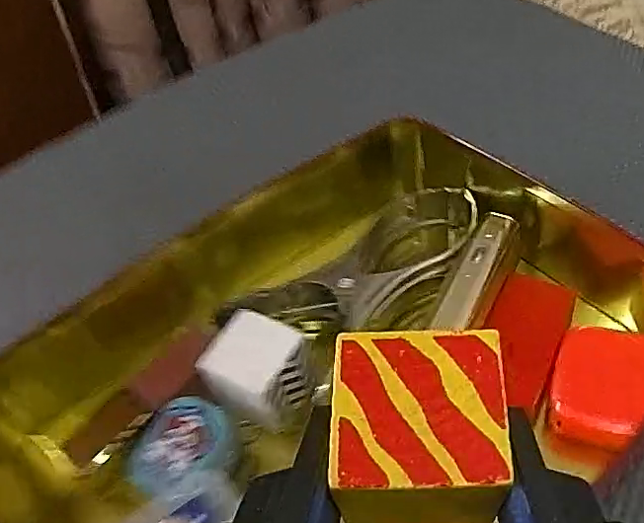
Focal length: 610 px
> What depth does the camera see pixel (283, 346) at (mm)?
Approximately 220 mm.
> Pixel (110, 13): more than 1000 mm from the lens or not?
Nope.
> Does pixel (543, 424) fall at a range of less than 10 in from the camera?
Yep.
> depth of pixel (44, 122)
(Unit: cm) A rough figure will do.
Approximately 82 cm.
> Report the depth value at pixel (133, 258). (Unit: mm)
Approximately 326 mm.
